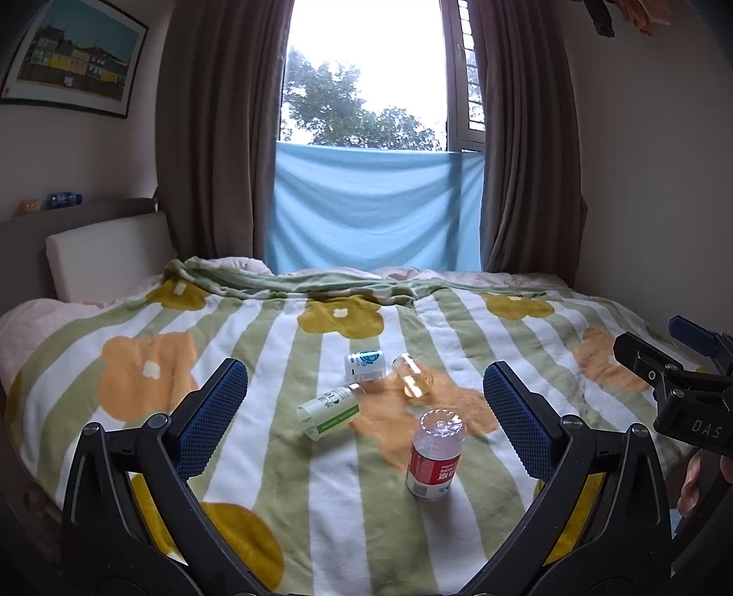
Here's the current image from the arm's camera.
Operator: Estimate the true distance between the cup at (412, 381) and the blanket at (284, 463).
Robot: 278 millimetres.
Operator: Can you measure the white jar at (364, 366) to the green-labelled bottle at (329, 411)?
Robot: 152 millimetres.
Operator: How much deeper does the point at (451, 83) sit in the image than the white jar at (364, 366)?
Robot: 641 millimetres.
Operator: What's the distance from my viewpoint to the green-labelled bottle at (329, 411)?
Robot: 387 millimetres.
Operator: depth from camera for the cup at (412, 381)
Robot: 505 millimetres.
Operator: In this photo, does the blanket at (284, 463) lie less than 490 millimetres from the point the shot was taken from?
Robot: Yes.
